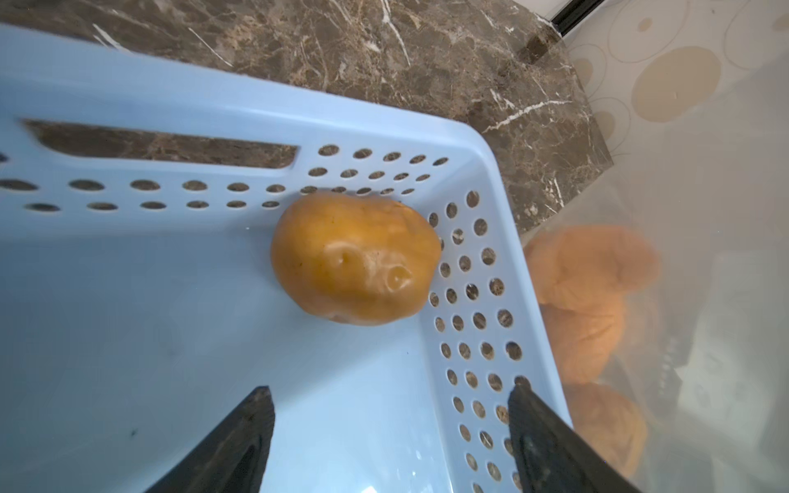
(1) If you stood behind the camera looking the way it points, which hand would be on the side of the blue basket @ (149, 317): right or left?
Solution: Left
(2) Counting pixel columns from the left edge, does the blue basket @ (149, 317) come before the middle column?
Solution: Yes
